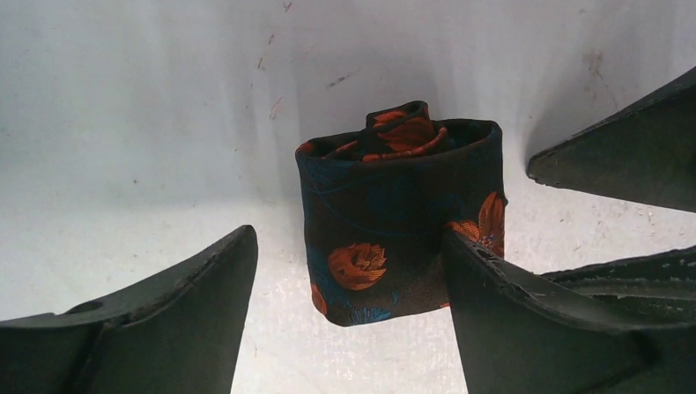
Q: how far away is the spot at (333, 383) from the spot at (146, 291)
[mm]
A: Approximately 158 millimeters
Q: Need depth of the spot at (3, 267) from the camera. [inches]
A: Approximately 7 inches
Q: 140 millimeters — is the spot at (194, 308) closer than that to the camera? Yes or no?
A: Yes
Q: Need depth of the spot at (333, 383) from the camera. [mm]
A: Approximately 214 millimeters
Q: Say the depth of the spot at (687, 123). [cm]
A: Approximately 14 centimeters
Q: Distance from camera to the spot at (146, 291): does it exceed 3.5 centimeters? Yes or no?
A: Yes
